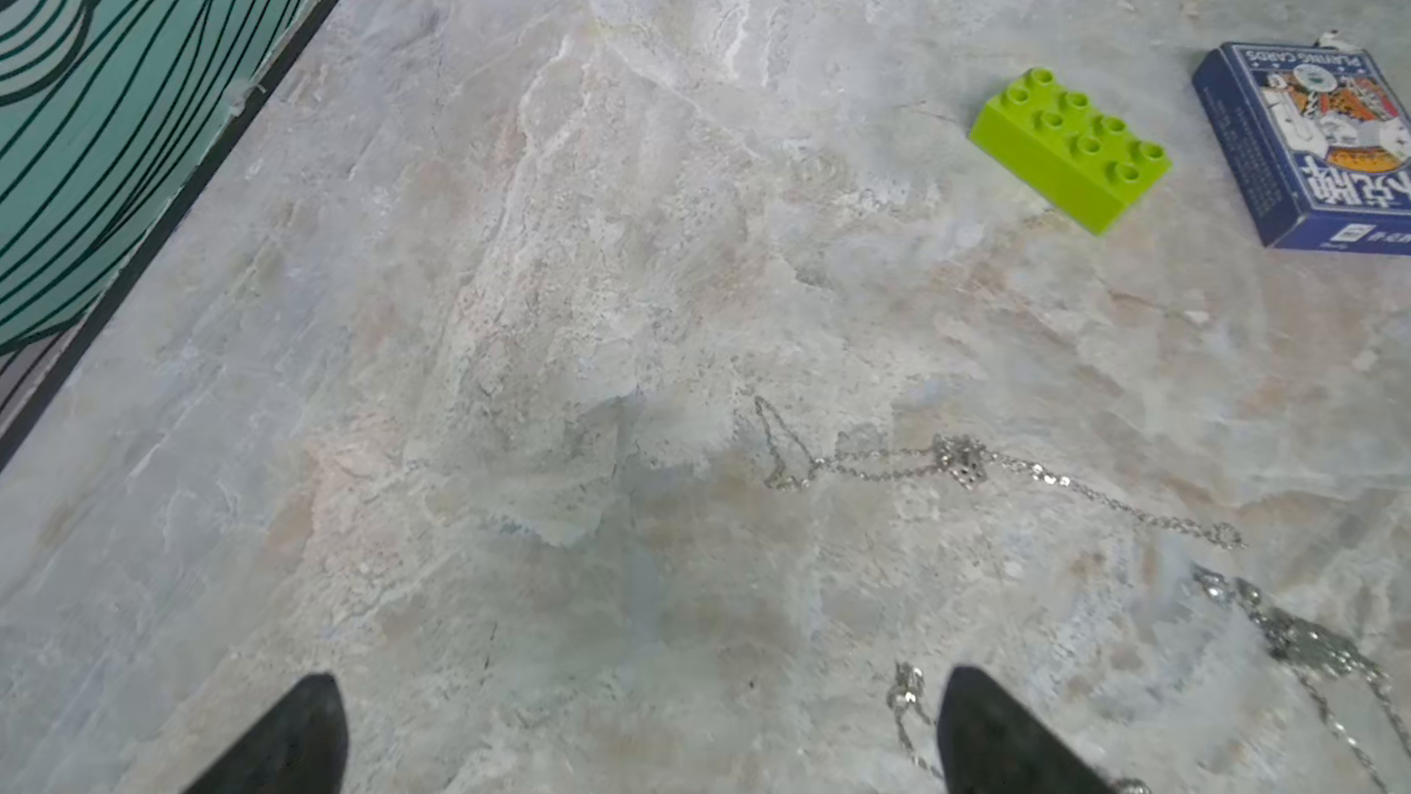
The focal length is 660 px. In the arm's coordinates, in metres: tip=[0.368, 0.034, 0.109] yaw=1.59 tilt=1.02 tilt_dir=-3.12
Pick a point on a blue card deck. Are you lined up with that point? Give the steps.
Blue card deck: pixel (1333, 149)
Going straight down, the gripper lands at: (647, 721)
Offset right in the image ~ 0.263 m
Offset up in the image ~ 0.174 m
Image right, in the arm's axes = (cos(yaw), sin(yaw)) = (cos(1.59), sin(1.59)) = (-0.019, 1.000)
Image up, in the arm's axes = (-sin(yaw), cos(yaw)) = (-1.000, -0.019)
Move = offset right * image right + offset up * image up = 0.263 * (-0.019, 1.000) + 0.174 * (-1.000, -0.019) = (-0.179, 0.260) m
Goal = tip + move = (0.368, 0.034) + (-0.179, 0.260) = (0.189, 0.294) m
Distance to move = sqrt((-0.179)**2 + 0.260**2) = 0.316 m
Lined up (within 0.02 m)? 0.316 >= 0.02, so no
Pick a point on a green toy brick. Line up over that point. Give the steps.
Green toy brick: pixel (1071, 149)
Going straight down, the gripper lands at: (647, 721)
Offset right in the image ~ 0.165 m
Offset up in the image ~ 0.177 m
Image right, in the arm's axes = (cos(yaw), sin(yaw)) = (cos(1.59), sin(1.59)) = (-0.019, 1.000)
Image up, in the arm's axes = (-sin(yaw), cos(yaw)) = (-1.000, -0.019)
Move = offset right * image right + offset up * image up = 0.165 * (-0.019, 1.000) + 0.177 * (-1.000, -0.019) = (-0.180, 0.162) m
Goal = tip + move = (0.368, 0.034) + (-0.180, 0.162) = (0.188, 0.196) m
Distance to move = sqrt((-0.180)**2 + 0.162**2) = 0.242 m
Already lined up (within 0.02 m)? 0.242 >= 0.02, so no
